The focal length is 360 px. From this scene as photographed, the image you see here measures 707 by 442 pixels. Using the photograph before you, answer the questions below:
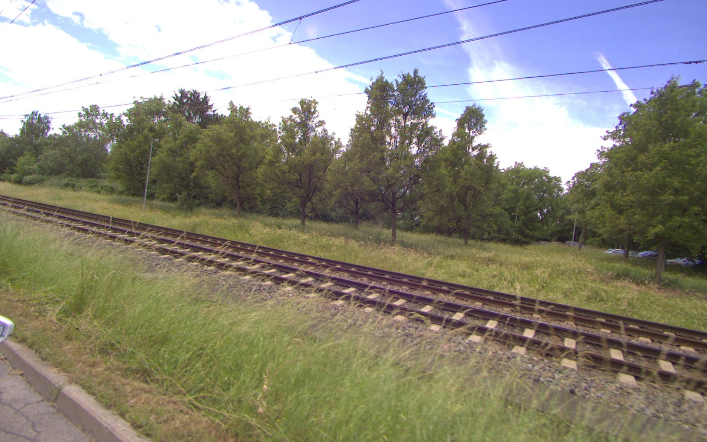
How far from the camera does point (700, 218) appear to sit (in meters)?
15.4

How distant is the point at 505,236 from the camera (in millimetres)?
45569

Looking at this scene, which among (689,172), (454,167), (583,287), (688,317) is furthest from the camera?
(454,167)

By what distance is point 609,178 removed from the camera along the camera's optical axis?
18.1 metres

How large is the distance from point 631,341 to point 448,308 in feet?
11.0

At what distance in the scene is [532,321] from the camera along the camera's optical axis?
6.91 meters

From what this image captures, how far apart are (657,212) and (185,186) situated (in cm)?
3576

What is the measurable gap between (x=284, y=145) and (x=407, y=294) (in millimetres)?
19751

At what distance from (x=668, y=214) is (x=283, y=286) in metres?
17.1

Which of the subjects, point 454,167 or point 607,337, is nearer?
point 607,337

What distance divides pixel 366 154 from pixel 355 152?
100 centimetres

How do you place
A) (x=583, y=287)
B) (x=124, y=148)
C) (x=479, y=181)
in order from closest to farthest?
(x=583, y=287) < (x=479, y=181) < (x=124, y=148)

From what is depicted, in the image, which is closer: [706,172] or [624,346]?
[624,346]

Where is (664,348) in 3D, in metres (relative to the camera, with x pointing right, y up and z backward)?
(5.61, -2.04, -6.58)

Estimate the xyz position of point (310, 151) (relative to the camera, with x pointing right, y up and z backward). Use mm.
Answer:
(-3059, 5200, -24735)

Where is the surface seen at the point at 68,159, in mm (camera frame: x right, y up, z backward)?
(-47125, 11238, -59697)

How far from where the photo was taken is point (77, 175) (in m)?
58.3

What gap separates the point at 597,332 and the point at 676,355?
141 centimetres

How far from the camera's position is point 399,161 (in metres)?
20.1

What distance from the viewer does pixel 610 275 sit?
54.7ft

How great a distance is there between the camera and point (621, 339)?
690 cm

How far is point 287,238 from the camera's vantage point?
1956 cm
